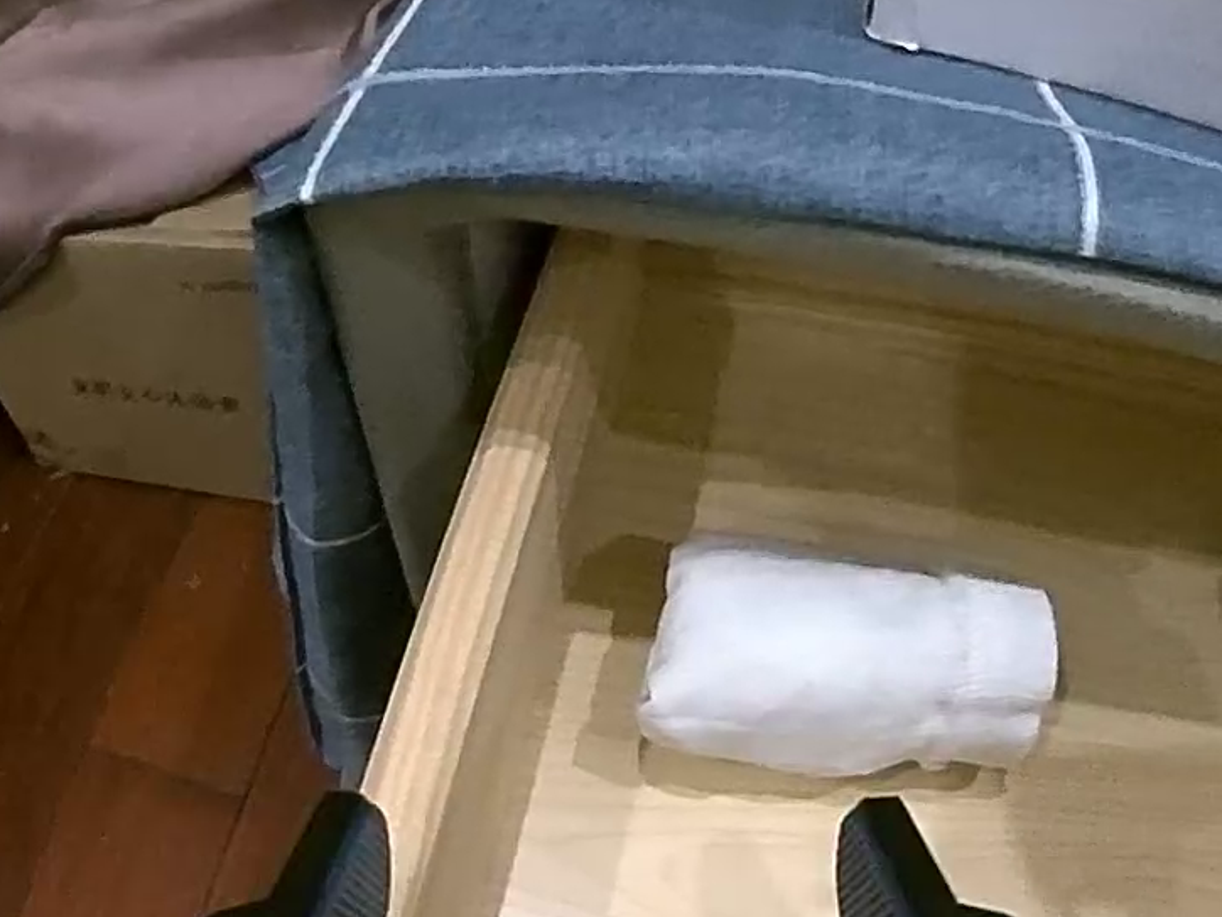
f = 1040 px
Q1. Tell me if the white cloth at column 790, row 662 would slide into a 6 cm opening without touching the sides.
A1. Yes

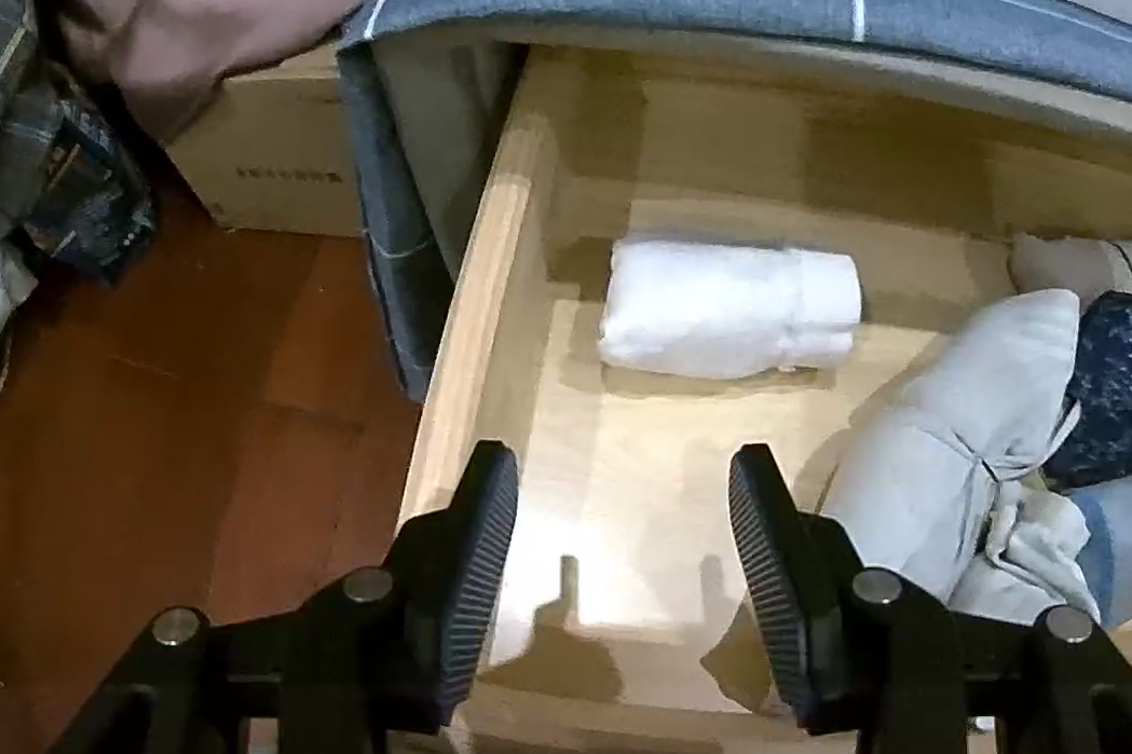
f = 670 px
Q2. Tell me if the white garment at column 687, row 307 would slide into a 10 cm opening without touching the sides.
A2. Yes

